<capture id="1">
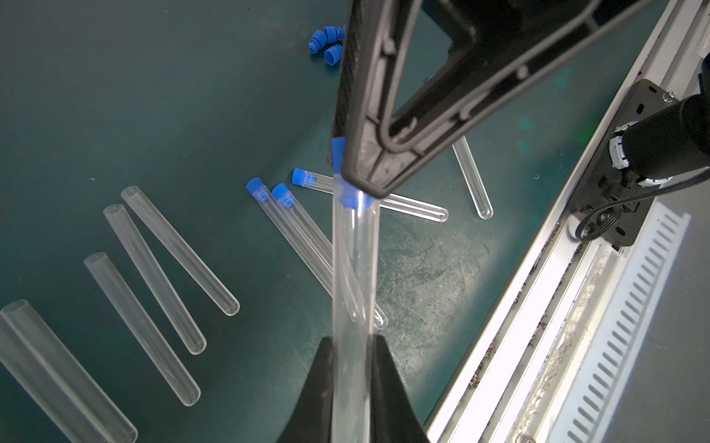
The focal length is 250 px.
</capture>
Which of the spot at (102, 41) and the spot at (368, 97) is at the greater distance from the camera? The spot at (102, 41)
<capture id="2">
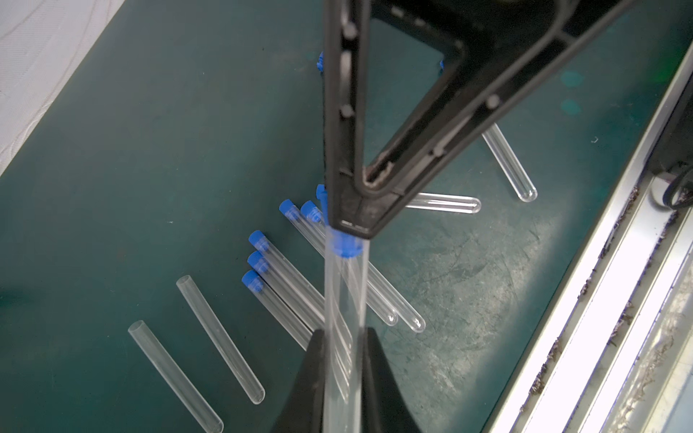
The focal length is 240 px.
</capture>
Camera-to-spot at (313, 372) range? Roughly 6.4 cm
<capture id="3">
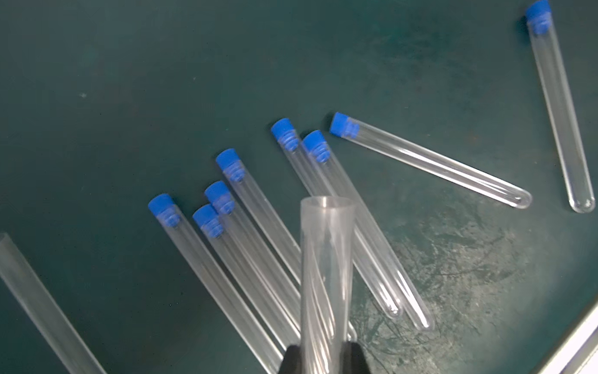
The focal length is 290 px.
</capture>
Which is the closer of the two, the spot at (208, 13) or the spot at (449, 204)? The spot at (449, 204)
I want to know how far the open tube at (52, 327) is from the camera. Roughly 20.9 cm
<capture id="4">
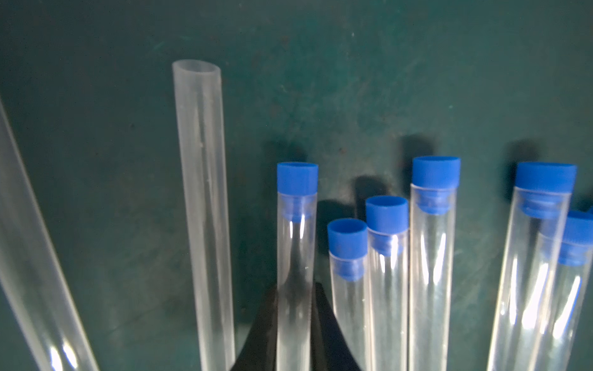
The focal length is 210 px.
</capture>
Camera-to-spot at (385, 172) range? Roughly 8.5 cm
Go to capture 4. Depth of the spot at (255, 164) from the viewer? Roughly 8.1 cm
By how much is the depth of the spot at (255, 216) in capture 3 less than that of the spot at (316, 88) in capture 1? 6.2 cm
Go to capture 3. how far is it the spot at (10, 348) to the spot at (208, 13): Roughly 26.6 cm
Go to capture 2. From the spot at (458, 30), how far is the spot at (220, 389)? Roughly 31.8 cm
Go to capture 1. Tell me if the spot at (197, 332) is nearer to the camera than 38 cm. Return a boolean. True
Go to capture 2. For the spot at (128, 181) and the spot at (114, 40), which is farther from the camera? The spot at (114, 40)
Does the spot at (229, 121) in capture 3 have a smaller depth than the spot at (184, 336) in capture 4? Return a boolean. False
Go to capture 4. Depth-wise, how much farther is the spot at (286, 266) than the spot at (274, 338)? Roughly 2.0 cm
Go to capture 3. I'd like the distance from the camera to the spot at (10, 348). Roughly 20.9 cm
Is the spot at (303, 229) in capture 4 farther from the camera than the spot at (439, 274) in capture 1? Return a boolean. False
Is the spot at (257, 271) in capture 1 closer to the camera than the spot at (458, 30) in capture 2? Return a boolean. False
